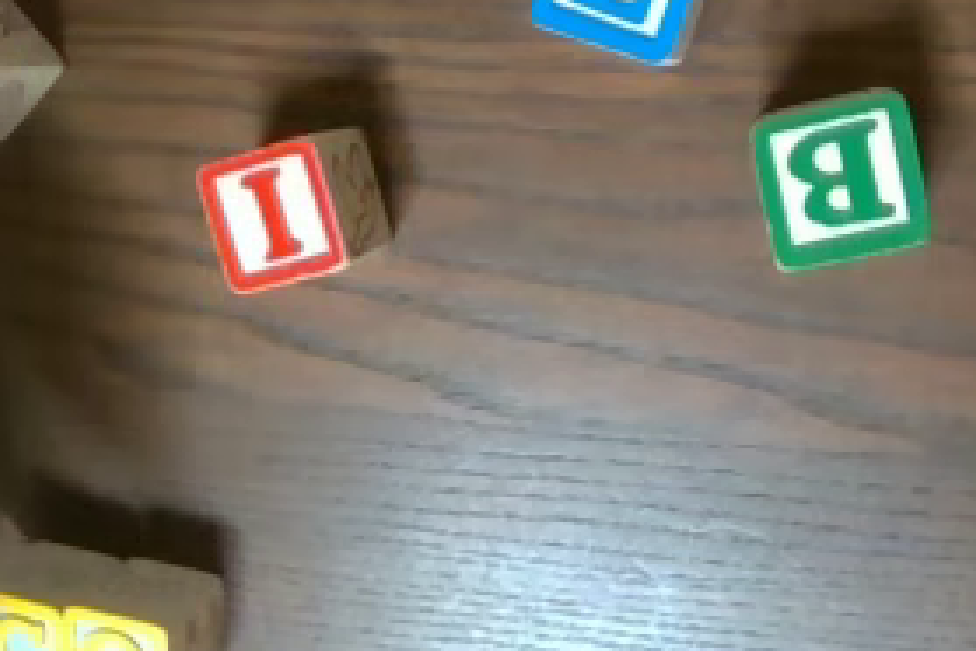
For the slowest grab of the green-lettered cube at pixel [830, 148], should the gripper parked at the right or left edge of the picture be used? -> Left
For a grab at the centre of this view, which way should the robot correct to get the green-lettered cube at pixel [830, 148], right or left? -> Right
